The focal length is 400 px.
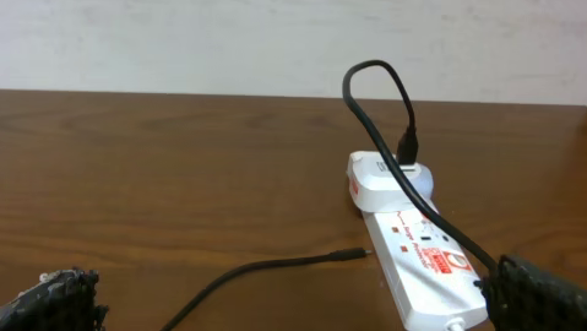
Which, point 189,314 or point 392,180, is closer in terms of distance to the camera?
point 189,314

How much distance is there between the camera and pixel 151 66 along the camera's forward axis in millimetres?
569

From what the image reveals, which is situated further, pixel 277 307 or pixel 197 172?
pixel 197 172

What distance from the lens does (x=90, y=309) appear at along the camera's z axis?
94mm

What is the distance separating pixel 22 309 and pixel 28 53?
604 mm

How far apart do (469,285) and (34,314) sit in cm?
27.9

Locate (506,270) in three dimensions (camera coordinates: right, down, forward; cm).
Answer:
(4.8, 2.3, 9.1)

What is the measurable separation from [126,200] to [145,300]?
12.5 cm

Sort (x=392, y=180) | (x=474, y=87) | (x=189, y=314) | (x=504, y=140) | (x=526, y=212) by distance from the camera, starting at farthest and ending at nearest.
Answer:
(x=474, y=87)
(x=504, y=140)
(x=526, y=212)
(x=392, y=180)
(x=189, y=314)

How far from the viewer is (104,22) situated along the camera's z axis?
53.2 cm

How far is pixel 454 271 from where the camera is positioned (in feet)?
0.964

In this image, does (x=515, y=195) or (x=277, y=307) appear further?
(x=515, y=195)

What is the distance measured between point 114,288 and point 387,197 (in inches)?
9.01

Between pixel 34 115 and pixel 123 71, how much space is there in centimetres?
13.2

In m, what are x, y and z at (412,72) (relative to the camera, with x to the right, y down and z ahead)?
(0.181, -0.142, 0.609)

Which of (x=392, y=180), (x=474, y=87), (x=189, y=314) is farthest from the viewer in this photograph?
(x=474, y=87)

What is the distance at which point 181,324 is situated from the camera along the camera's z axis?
272 millimetres

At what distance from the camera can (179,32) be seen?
0.547 metres

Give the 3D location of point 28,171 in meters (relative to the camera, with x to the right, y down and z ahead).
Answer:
(-0.278, 0.006, 0.406)

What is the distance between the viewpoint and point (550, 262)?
1.137 ft

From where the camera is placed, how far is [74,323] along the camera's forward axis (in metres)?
0.086

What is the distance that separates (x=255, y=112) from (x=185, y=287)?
0.313 m

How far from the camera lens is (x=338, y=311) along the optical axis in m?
0.290
